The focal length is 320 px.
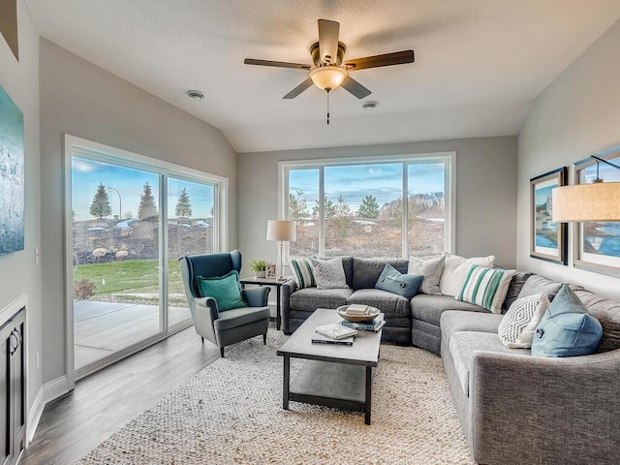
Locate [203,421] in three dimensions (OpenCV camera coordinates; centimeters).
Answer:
(-73, 130, 217)

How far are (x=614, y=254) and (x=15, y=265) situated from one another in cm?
394

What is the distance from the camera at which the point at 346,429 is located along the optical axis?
6.89 ft

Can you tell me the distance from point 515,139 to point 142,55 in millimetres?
4534

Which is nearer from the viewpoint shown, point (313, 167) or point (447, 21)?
point (447, 21)

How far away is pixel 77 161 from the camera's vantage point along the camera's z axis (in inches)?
111

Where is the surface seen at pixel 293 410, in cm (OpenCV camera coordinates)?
(-12, 130, 231)

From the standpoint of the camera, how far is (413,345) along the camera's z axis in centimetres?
357

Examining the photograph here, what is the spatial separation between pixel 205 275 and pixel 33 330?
1.61 m

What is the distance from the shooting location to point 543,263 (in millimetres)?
3416

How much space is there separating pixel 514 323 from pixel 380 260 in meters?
2.25

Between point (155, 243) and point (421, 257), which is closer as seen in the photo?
point (155, 243)

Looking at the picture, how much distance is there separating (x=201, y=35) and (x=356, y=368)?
2.96 m

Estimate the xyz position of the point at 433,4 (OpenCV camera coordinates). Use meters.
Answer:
(0.79, -1.47, 2.03)

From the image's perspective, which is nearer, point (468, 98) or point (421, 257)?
point (468, 98)

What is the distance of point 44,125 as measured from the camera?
2438mm

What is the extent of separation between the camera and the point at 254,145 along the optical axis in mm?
5129

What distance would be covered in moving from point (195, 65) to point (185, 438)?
2.96m

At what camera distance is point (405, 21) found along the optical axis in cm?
221

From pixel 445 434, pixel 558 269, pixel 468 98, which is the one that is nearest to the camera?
pixel 445 434

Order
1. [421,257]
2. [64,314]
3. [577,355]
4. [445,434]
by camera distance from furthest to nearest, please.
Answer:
[421,257], [64,314], [445,434], [577,355]

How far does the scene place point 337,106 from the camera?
3918 millimetres

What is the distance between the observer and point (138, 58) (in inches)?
108
